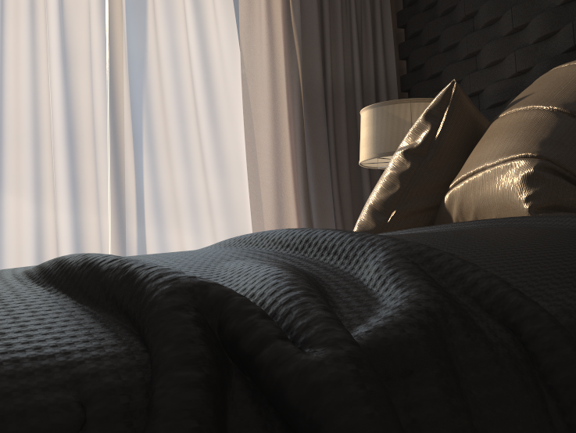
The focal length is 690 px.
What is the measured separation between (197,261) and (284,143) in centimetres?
331

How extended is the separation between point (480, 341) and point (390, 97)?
155 inches

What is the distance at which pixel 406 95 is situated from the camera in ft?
13.8

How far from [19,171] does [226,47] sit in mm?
1219

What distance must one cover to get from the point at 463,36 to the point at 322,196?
1.17 meters

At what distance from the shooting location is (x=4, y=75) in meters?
3.31

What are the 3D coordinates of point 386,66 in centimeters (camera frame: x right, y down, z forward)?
(60, -92, 416)

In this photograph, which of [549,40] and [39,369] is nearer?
[39,369]

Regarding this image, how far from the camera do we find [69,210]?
11.3 ft

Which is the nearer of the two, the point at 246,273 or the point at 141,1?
the point at 246,273

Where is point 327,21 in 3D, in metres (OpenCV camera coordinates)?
(0.23, -1.14, 4.00)

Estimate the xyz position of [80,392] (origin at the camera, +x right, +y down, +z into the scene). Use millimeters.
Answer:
(-74, 63, 267)

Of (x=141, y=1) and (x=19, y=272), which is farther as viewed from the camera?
(x=141, y=1)

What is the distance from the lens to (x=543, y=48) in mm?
2763

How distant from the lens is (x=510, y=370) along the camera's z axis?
0.30 m

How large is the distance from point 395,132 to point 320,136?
1.23 m

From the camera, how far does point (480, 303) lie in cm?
35

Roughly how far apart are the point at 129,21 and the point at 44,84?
0.56m

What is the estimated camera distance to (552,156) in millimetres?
1119

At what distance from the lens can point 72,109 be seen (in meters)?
3.41

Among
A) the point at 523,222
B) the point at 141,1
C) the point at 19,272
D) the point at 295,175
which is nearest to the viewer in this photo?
the point at 19,272

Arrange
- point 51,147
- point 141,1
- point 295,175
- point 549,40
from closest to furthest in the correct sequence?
1. point 549,40
2. point 51,147
3. point 141,1
4. point 295,175

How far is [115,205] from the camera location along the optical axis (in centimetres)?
352
